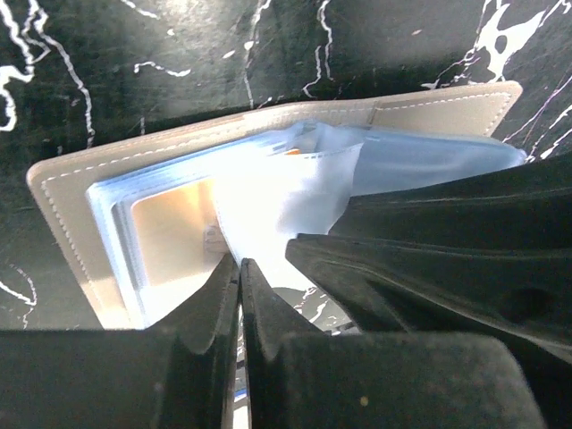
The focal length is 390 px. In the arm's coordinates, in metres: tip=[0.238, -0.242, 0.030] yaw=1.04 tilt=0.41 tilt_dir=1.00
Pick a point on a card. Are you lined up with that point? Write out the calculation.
Card: pixel (172, 234)
Spot straight below the gripper: (226, 239)
Offset right in the picture ≈ -0.021 m
Offset up in the picture ≈ 0.025 m
Picture right, in the arm's axes = (cos(yaw), sin(yaw)) = (cos(1.04), sin(1.04)) = (0.506, 0.862)
Picture up, in the arm's axes = (-sin(yaw), cos(yaw)) = (-0.862, 0.506)
Move = offset right × picture right + offset up × picture up = -0.021 × (0.506, 0.862) + 0.025 × (-0.862, 0.506) = (-0.032, -0.005) m
Goal = tip + move = (0.238, -0.242) + (-0.032, -0.005) = (0.206, -0.247) m
Length of the move = √((-0.032)² + (-0.005)²) = 0.032 m
Lined up (within 0.02 m)? 0.032 ≥ 0.02, so no
